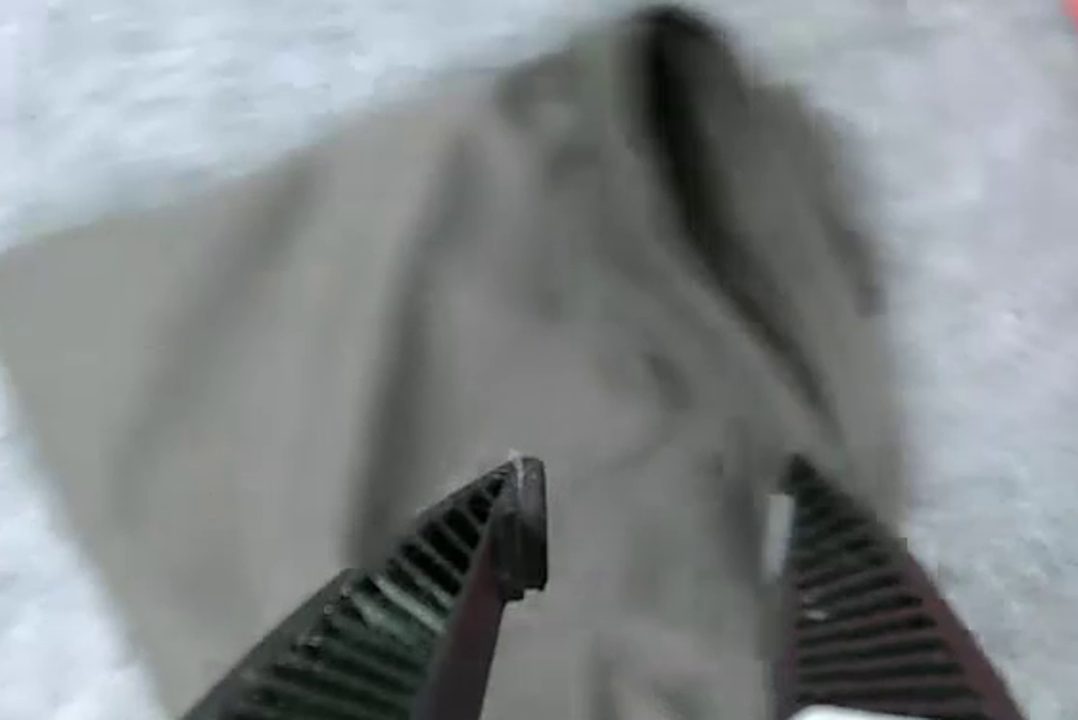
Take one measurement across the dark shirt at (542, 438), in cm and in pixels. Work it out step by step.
Physical size ≈ 19.4 cm
Edge pixels: (116, 604), (880, 307)
Size in pixels = √((880 - 116)² + (604 - 307)²) = 820 px
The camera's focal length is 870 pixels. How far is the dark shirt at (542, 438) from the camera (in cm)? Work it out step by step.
Depth = focal length · physical size / size in pixels = 870 · 19.4 / 820 = 20.6 cm
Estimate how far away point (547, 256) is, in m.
0.204
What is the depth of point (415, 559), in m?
0.110
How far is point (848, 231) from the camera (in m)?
0.210
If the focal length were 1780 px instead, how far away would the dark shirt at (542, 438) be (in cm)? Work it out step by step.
Depth = focal length · physical size / size in pixels = 1780 · 19.4 / 820 = 42.1 cm
